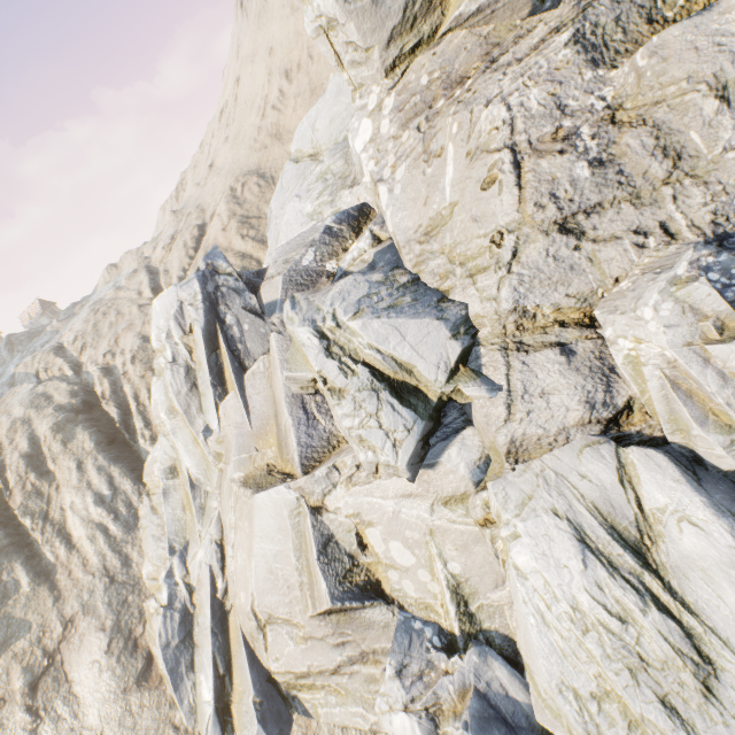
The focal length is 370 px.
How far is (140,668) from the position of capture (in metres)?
14.5

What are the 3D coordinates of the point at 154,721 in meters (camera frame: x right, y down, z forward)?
(-7.69, 12.79, 13.27)

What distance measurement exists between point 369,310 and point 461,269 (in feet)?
8.66

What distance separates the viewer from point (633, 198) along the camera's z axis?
7844mm

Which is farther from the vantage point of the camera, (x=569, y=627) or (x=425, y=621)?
(x=425, y=621)

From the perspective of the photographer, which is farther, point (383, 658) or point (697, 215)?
point (383, 658)

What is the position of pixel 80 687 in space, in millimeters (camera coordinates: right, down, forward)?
(-11580, 12926, 14852)

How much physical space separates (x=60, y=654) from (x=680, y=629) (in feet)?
73.3

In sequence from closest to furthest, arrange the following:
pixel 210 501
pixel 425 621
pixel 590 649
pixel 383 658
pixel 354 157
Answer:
pixel 590 649, pixel 425 621, pixel 383 658, pixel 354 157, pixel 210 501

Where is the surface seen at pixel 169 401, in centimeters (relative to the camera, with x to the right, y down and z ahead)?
(-932, 159, 1728)

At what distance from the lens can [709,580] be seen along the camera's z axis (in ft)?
21.2

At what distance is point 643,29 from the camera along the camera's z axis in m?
7.88

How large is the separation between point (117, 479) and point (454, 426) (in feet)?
62.5

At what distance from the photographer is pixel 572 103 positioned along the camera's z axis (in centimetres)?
834

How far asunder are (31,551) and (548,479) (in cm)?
2555

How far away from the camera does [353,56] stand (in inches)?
450

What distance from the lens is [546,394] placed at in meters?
8.43

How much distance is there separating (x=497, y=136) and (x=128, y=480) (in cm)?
2218

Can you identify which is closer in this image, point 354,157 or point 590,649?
point 590,649

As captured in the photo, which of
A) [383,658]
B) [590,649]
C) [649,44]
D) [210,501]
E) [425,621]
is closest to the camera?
[590,649]

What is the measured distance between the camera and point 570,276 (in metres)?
8.29

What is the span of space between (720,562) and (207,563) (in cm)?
1557

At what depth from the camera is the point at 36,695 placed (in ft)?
49.5
